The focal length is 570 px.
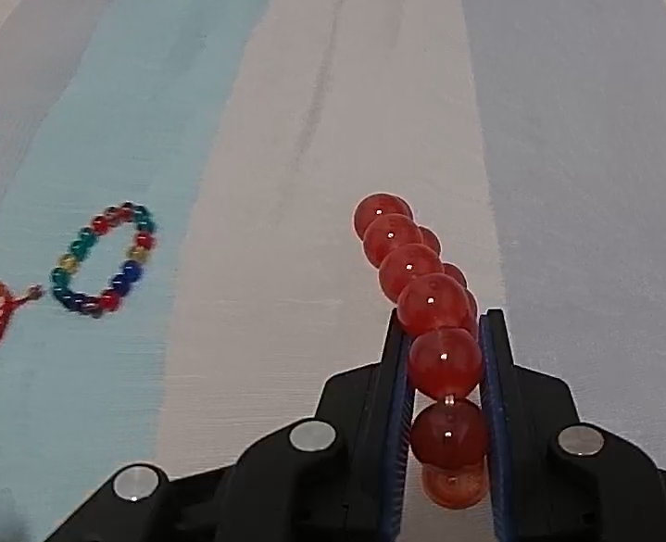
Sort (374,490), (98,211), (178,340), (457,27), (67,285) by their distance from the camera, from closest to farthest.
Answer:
(374,490) → (178,340) → (67,285) → (98,211) → (457,27)

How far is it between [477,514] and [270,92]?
25.8 cm

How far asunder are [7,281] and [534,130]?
1.015 ft

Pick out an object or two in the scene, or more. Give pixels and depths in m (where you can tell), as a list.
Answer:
- bed (623, 49): 0.301 m
- red bead bracelet (429, 304)

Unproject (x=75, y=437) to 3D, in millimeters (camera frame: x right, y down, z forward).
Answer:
(-124, 81, 244)

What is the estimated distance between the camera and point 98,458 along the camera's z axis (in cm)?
23.7

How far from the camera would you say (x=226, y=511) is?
0.233ft

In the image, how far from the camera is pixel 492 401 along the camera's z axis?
0.094 m

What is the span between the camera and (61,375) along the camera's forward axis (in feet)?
0.853

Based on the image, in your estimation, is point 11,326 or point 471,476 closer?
point 471,476

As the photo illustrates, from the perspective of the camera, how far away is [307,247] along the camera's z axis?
27.1cm

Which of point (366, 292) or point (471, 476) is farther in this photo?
point (366, 292)

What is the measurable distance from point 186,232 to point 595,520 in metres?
0.255

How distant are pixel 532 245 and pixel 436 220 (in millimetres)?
46

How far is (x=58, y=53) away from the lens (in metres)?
0.413

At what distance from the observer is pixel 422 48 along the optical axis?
331mm

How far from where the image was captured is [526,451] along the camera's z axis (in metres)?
0.080

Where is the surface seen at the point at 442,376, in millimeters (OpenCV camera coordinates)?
(19, 19, 101)
